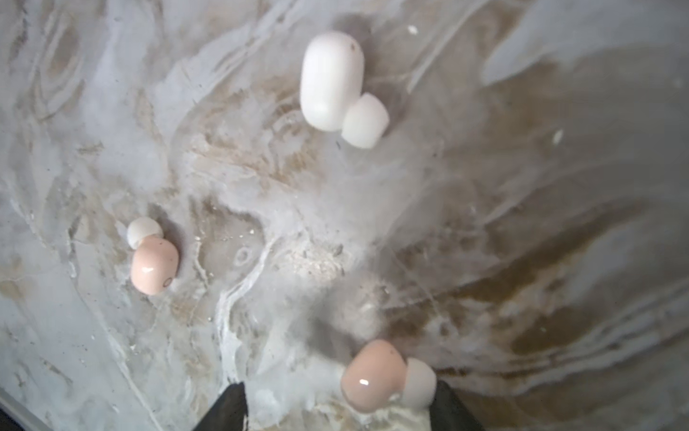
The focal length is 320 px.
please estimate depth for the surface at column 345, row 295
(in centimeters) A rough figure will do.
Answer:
approximately 10 centimeters
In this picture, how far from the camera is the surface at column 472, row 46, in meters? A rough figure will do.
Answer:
approximately 0.07 meters
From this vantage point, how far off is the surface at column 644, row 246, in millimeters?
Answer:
approximately 70 millimeters
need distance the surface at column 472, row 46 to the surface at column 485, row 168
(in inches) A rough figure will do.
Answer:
approximately 1 inch
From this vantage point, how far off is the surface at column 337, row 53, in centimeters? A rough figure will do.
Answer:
approximately 7 centimeters
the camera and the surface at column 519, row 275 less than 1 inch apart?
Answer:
no
